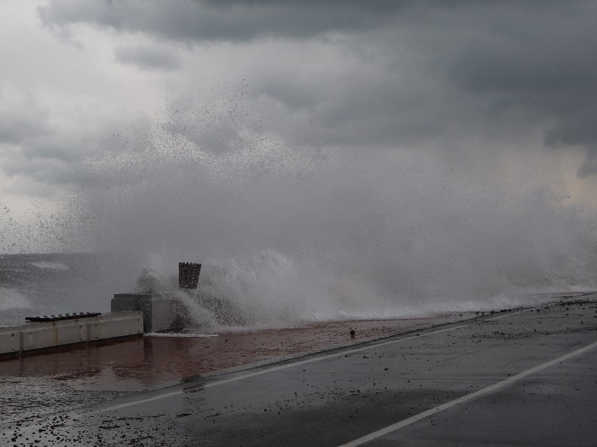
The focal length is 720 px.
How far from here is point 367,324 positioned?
1817cm

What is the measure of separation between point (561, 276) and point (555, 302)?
43.9ft

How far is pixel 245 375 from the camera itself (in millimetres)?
10512

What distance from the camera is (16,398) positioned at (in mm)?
9202

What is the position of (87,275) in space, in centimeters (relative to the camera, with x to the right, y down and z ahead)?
(-2200, 542, 7511)

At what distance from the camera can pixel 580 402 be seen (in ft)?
25.9

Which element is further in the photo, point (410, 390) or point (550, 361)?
point (550, 361)

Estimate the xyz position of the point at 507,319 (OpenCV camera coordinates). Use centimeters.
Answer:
(525, 243, 1803)

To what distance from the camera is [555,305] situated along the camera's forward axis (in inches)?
870

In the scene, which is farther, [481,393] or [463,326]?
[463,326]

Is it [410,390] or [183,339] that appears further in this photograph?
[183,339]

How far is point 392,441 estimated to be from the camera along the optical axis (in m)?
6.40

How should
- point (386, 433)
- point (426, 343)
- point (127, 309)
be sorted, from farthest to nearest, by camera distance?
point (127, 309) > point (426, 343) > point (386, 433)

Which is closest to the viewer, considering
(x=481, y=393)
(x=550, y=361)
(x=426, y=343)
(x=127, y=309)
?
(x=481, y=393)

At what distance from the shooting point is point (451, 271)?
30.2m

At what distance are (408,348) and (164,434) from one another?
6.96 m

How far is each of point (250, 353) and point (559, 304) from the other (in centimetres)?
1294

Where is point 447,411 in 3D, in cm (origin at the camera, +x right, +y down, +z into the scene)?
(158, 199, 761)

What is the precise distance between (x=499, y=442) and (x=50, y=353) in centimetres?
946

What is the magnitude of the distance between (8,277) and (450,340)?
213 ft

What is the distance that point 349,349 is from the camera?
43.5ft

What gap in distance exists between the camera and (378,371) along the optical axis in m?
10.5

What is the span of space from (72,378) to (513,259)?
28.4 m
